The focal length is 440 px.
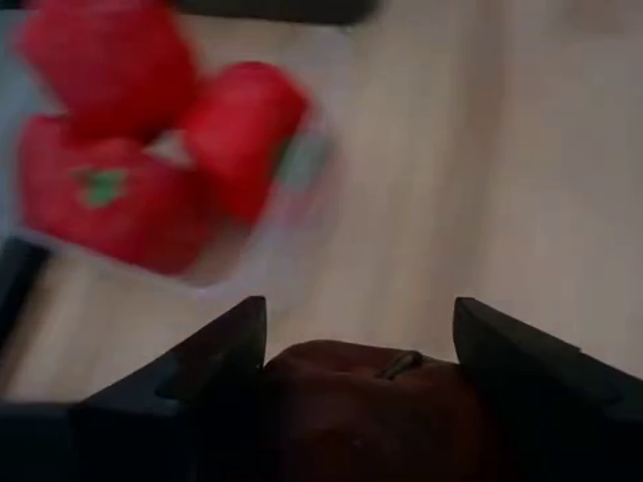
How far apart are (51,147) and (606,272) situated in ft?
0.897

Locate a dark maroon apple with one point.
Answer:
(358,400)

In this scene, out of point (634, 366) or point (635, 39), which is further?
point (635, 39)

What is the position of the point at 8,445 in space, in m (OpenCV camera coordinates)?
(-0.025, 0.016, 0.035)

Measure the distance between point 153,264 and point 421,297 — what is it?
0.437ft

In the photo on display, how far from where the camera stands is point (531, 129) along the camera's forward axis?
0.781 feet

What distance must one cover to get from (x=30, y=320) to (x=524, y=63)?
33.9 centimetres

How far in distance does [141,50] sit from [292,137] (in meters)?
0.084

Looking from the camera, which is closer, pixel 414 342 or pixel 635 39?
pixel 414 342

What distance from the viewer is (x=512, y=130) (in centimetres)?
24.0

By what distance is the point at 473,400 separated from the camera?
0.084 m

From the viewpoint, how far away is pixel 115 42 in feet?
0.667

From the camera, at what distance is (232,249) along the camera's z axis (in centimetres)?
25.3

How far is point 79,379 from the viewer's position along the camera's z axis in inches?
9.66

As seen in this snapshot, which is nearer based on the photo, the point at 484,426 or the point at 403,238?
the point at 484,426

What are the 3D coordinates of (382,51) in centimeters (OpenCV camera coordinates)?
(4.0, -12.4, 28.3)

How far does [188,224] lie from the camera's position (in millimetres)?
215

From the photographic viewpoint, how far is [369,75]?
0.913ft
